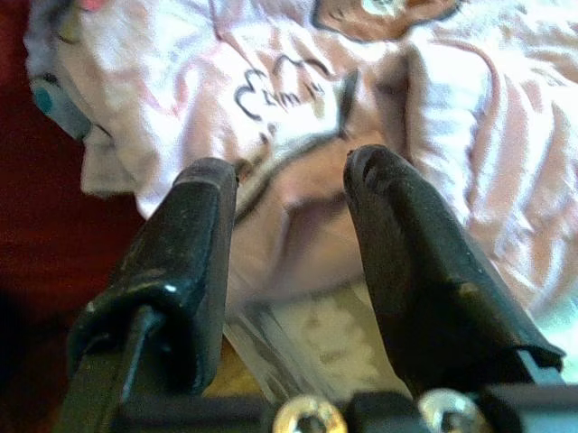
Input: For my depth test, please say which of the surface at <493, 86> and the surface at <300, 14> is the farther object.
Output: surface at <300, 14>
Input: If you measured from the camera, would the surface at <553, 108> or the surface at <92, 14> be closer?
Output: surface at <553, 108>
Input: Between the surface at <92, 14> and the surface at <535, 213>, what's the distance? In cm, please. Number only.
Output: 36.2
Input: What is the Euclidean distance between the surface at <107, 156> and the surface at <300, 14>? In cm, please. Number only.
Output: 24.9
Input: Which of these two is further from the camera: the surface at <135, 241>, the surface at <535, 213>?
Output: surface at <535, 213>
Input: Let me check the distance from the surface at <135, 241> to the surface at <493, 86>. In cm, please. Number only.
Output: 23.2
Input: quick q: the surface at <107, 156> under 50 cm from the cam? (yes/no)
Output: Yes.
